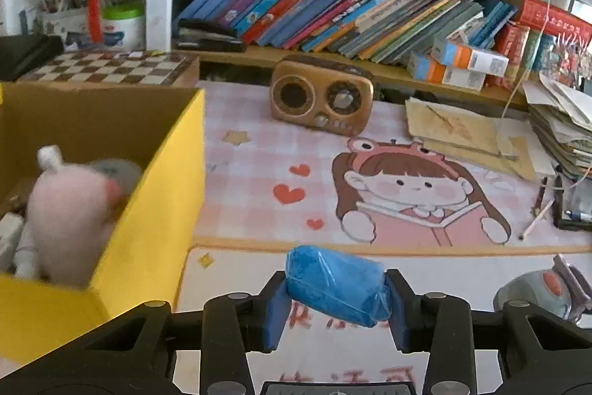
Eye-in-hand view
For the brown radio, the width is 4 in.
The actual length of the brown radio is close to 5 in.
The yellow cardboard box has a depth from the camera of 8 in.
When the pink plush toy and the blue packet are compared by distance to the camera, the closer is the blue packet.
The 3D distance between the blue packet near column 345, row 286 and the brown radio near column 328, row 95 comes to 15 in.
